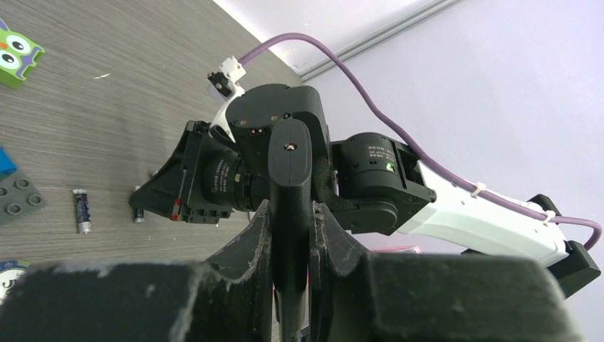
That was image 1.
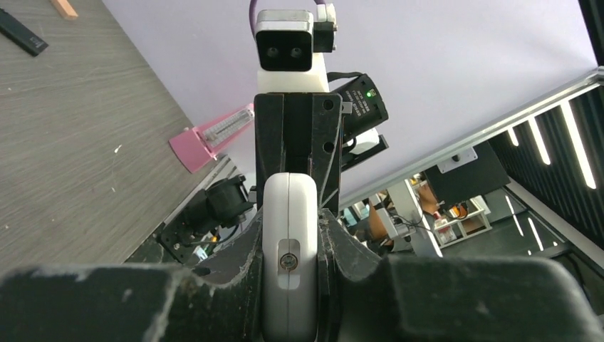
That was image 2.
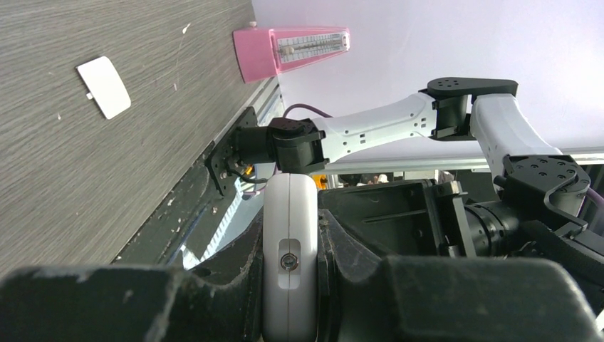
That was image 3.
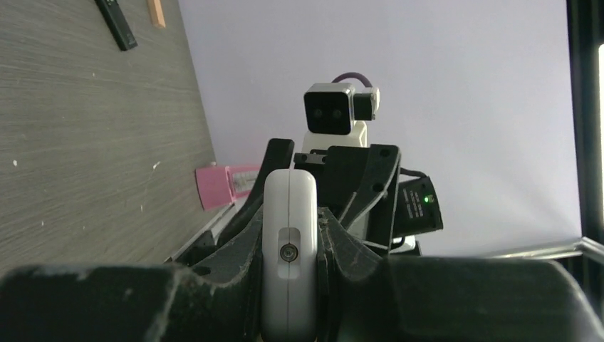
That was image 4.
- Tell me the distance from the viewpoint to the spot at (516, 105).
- roughly 77.6 cm
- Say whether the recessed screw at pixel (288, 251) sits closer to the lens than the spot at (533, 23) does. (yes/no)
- yes
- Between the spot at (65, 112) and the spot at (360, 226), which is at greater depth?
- the spot at (65, 112)
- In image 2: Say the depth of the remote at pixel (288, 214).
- roughly 9.7 cm
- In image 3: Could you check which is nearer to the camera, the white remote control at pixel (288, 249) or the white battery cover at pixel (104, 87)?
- the white remote control
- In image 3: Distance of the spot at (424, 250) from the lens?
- roughly 21.8 cm
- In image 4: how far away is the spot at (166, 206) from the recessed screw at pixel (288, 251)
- roughly 49.0 cm
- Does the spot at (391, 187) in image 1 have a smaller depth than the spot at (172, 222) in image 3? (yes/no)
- yes
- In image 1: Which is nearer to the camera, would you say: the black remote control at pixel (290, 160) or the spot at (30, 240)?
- the black remote control at pixel (290, 160)
